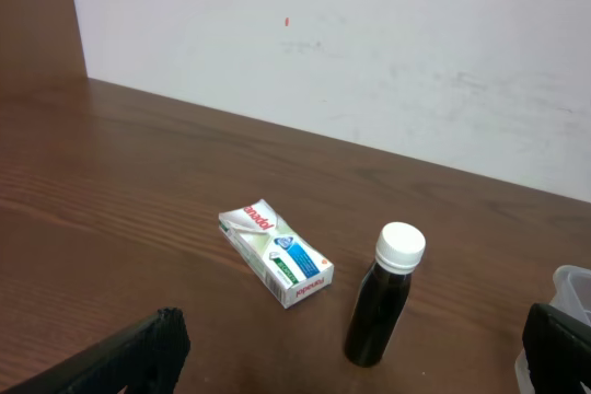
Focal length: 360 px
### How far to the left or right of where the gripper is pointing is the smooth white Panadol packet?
Left by 45 mm

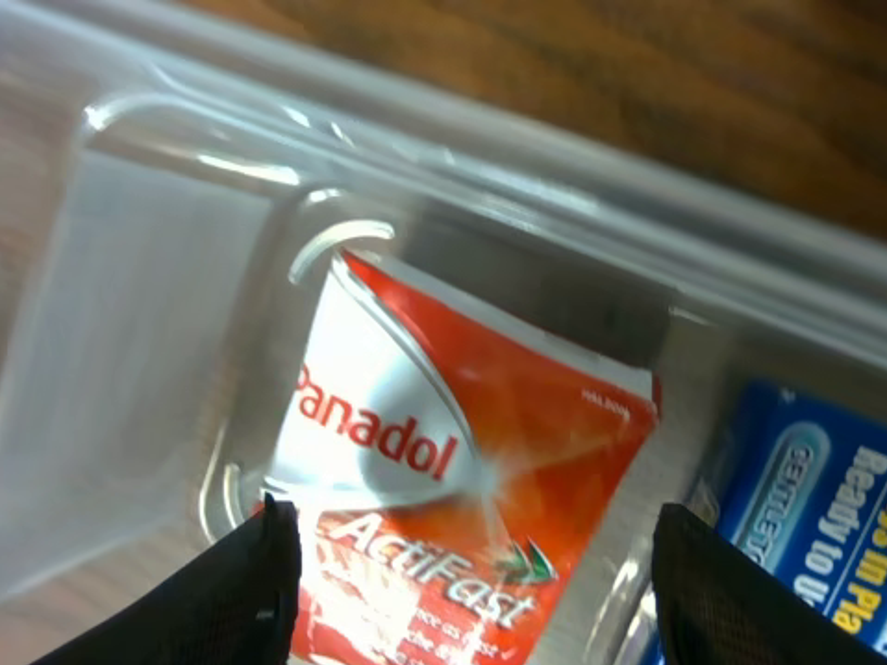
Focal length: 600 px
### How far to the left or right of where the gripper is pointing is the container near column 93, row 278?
Left by 73 mm

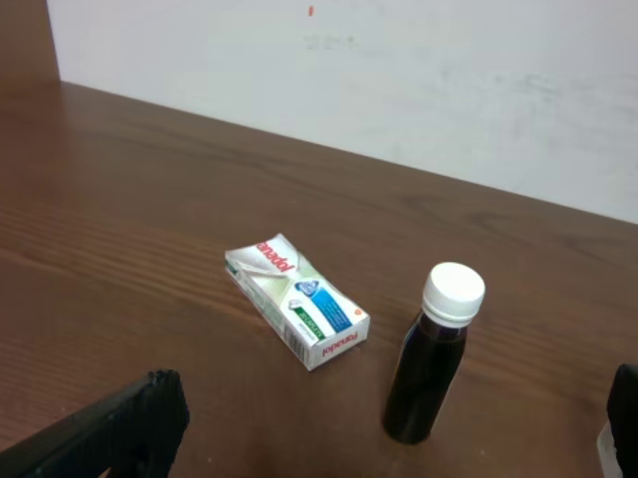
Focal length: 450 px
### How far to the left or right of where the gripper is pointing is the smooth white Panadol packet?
Left by 45 mm

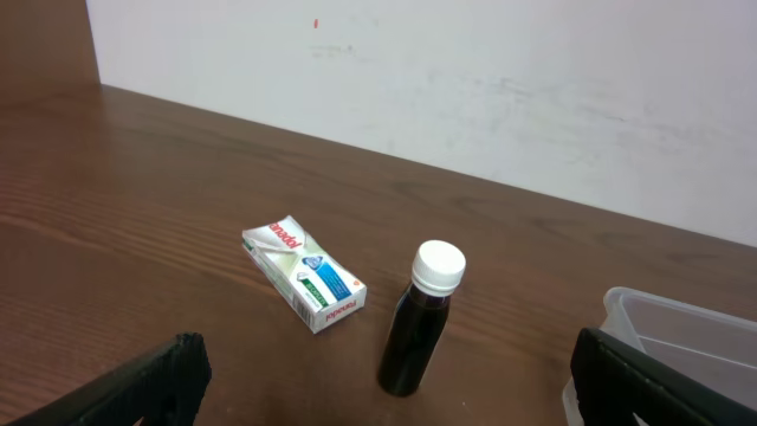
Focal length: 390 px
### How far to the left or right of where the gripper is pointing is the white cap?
Right by 35 mm

